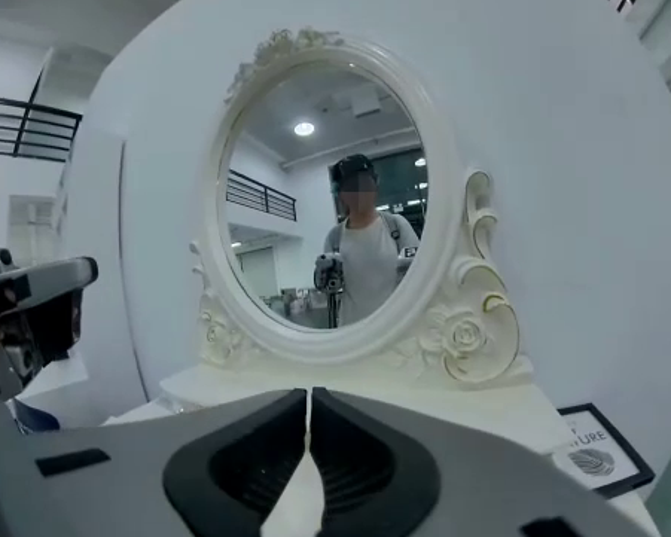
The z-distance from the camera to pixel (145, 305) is 705 millimeters.
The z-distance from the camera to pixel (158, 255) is 634 millimeters.
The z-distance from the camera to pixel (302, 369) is 401 millimeters.
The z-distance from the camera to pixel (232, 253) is 498 millimeters.
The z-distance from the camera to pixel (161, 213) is 616 millimeters.
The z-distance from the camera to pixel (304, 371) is 401 millimeters.
